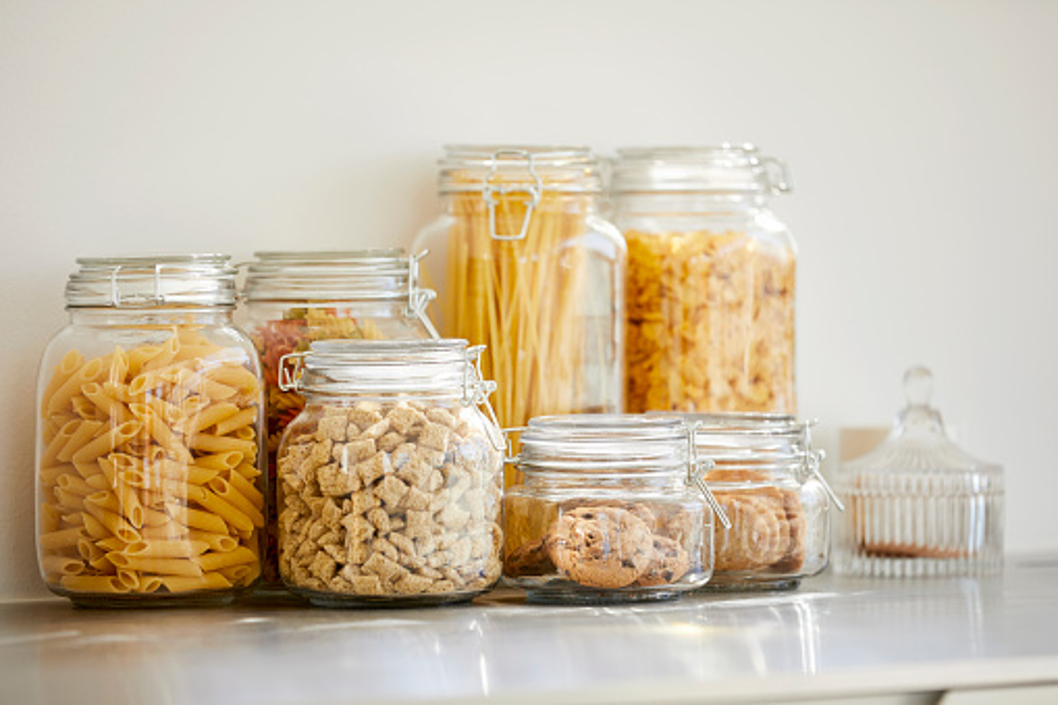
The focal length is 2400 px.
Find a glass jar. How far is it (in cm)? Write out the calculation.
Location: (148, 437)
Endpoints: (148, 604), (152, 258)
Apparent size = sqrt((152 - 148)**2 + (604 - 258)**2) = 346 px
Actual size ~ 18.3 cm
Depth = focal length * actual size / apparent size = 2400 * 18.3 / 346 = 126.9 cm
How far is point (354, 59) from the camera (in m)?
1.445
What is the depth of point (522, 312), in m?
1.384
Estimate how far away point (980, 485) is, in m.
1.479
